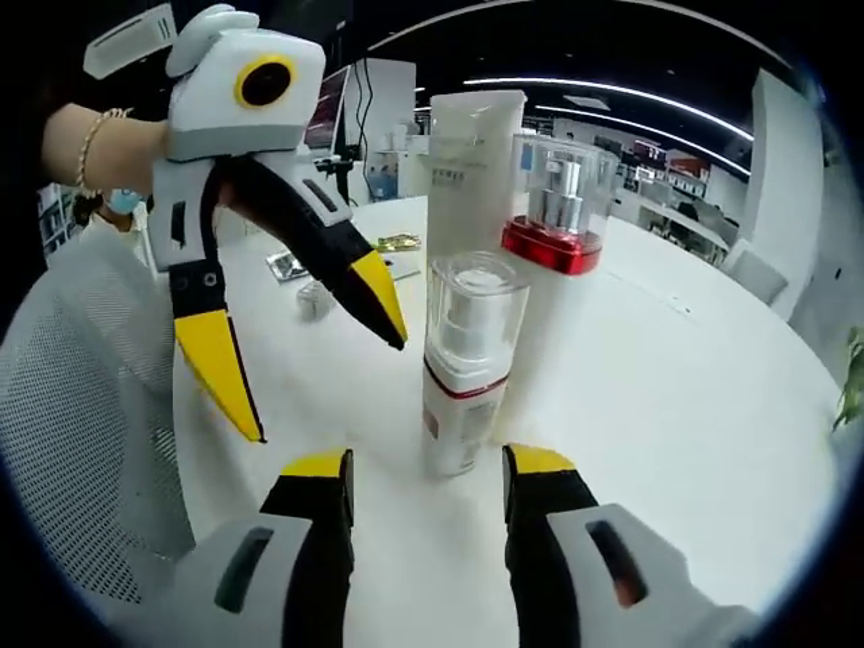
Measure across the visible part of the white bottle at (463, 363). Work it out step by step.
Real size: about 3.1 cm
Opposite edges: (424, 361), (509, 366)
Apparent size = sqrt((509 - 424)^2 + (366 - 361)^2) = 85 px
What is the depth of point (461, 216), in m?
0.135
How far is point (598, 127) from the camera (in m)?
3.699
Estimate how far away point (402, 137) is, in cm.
324.5
